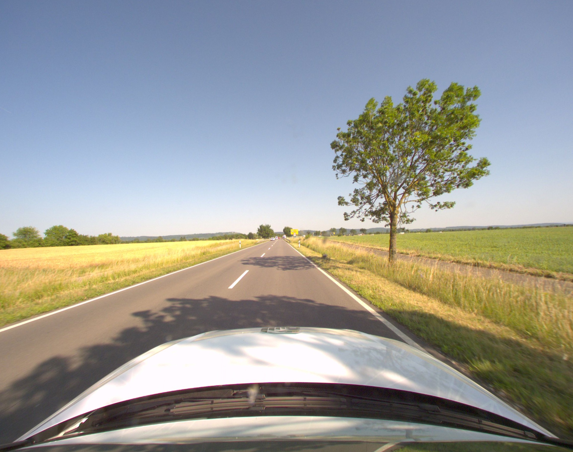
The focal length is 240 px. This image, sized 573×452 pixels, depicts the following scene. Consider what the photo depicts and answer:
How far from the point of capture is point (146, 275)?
31.6 ft

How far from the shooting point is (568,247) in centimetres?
1701

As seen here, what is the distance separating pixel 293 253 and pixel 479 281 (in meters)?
16.2

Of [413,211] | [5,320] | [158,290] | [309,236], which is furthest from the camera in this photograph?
[309,236]

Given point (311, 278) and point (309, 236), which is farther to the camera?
point (309, 236)

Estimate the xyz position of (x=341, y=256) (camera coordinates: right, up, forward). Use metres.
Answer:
(4.33, -2.37, 19.18)

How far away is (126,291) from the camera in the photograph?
6949 mm

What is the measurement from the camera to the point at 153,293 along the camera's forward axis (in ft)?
22.0

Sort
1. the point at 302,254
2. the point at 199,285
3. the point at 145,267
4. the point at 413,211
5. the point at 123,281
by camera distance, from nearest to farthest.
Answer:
the point at 199,285
the point at 123,281
the point at 413,211
the point at 145,267
the point at 302,254

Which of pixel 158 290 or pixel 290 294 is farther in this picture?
pixel 158 290

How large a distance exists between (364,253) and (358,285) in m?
9.18

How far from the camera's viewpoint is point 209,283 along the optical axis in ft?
26.3

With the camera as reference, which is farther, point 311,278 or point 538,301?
point 311,278

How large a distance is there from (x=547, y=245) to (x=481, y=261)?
13.2 metres

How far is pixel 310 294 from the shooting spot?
631 centimetres

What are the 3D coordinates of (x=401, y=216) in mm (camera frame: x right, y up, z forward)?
(4434, 332, 9572)

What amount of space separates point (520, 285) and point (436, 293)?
181 cm

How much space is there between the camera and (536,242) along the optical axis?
23.6 m

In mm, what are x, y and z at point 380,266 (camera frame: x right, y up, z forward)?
(4287, -1840, 11141)

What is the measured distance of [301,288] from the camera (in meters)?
7.11

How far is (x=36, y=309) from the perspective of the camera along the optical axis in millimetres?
5057

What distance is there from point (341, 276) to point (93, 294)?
7.92 m

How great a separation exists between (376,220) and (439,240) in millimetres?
21590
